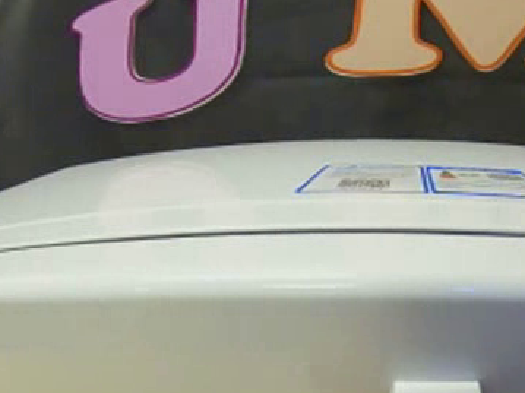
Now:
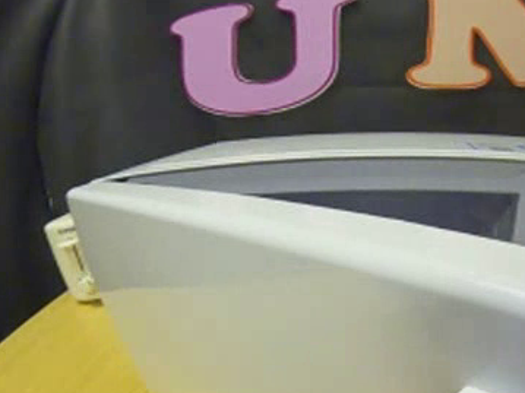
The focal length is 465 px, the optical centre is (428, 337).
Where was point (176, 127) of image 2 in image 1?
[74, 140]
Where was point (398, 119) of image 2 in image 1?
[320, 121]
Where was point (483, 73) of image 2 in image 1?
[431, 54]
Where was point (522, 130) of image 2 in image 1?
[484, 134]
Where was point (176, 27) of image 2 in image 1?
[77, 23]
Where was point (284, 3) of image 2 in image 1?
out of view
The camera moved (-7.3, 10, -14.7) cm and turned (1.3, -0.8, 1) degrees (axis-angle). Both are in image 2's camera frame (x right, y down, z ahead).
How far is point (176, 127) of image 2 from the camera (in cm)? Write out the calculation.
Match in image 1: (74, 140)
Lens distortion: too large to triangulate
Estimated depth ≈ 60.8 cm
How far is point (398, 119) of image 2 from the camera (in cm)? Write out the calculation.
Match in image 1: (320, 121)
Lens distortion: too large to triangulate
Estimated depth ≈ 60.7 cm
